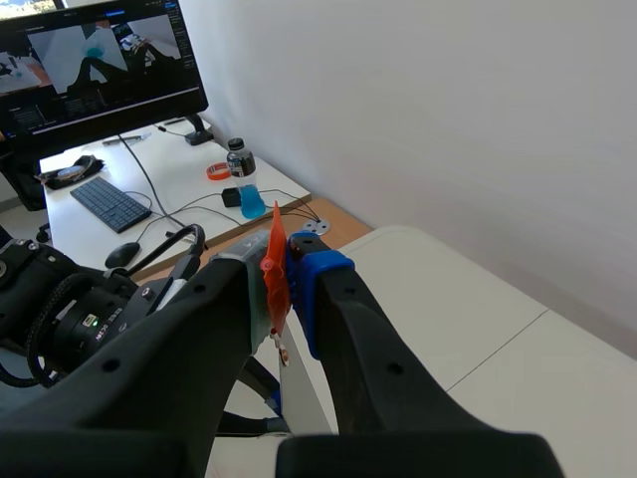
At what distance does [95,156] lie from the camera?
1.562 metres

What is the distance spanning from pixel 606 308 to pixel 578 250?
9.5 cm

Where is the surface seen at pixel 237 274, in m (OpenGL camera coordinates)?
(-0.022, -0.010, -0.100)

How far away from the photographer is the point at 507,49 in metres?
0.541

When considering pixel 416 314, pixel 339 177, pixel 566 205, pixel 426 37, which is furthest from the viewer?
pixel 339 177

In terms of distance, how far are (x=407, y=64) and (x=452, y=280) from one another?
0.402 metres

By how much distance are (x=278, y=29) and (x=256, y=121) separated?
38.7 cm

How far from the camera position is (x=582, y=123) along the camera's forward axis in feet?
1.640

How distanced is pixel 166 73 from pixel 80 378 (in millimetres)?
1403

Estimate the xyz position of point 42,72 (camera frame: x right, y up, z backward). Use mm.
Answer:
(-808, 472, -1101)

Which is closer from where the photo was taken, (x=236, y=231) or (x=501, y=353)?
(x=501, y=353)

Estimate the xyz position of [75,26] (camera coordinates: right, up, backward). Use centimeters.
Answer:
(-71.0, 60.0, -109.6)

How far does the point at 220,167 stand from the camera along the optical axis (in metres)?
1.347

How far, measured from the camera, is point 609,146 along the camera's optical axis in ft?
1.590

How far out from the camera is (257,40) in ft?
3.637

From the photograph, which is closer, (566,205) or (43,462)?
(43,462)

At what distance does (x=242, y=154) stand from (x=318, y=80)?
263 millimetres

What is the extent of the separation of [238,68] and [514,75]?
980 mm

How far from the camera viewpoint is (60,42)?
1.094m

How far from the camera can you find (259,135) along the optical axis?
1372mm

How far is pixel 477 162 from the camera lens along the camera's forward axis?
0.662m

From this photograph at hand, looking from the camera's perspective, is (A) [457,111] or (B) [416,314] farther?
(A) [457,111]

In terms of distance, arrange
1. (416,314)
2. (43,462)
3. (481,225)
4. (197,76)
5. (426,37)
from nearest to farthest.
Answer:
1. (43,462)
2. (416,314)
3. (426,37)
4. (481,225)
5. (197,76)
